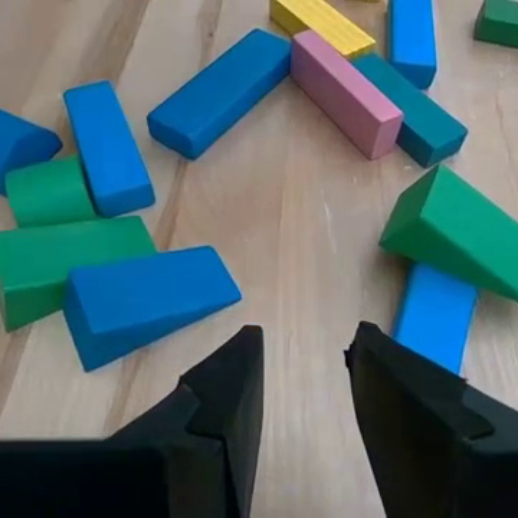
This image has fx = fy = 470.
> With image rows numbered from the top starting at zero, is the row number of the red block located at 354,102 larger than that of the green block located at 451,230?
no
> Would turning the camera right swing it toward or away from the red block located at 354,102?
toward
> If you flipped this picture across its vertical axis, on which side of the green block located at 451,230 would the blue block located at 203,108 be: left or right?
right
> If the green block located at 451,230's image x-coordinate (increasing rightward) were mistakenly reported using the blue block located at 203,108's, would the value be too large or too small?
too small
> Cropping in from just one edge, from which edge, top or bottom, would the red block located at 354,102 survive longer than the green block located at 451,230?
bottom
